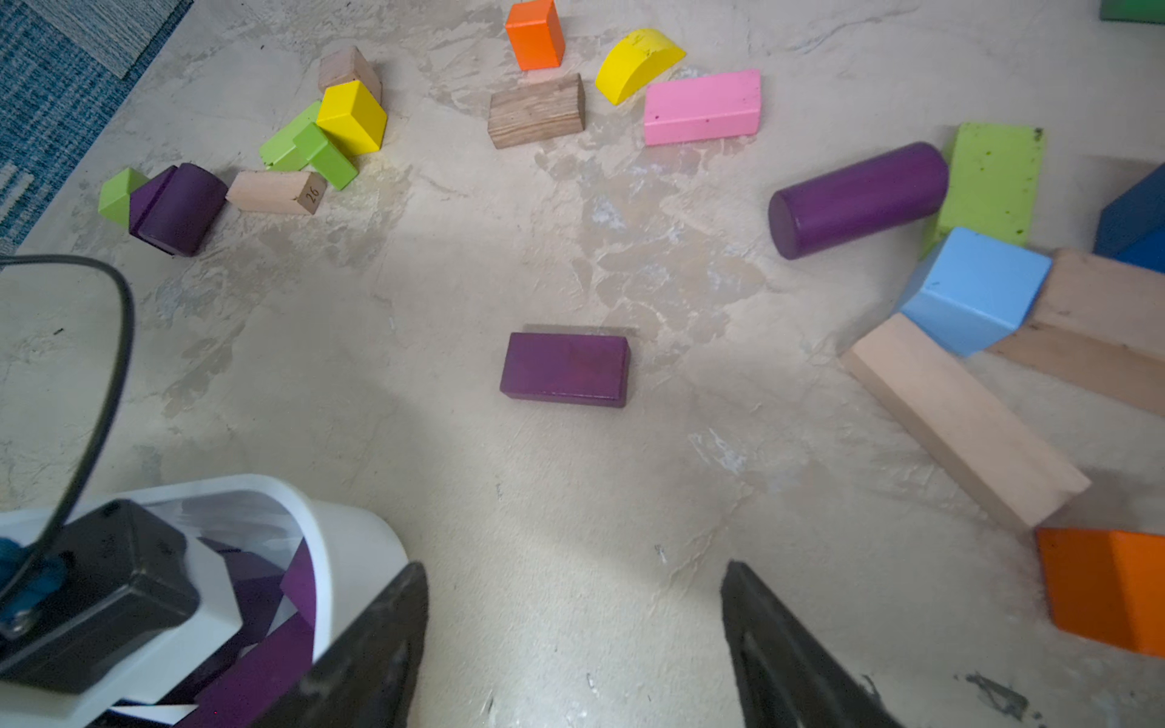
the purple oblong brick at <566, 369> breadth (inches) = 1.2
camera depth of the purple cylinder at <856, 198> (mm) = 170
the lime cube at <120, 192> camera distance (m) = 0.317
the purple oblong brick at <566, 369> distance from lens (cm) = 19.2
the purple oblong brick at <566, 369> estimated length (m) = 0.060
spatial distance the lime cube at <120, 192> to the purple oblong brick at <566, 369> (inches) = 15.4
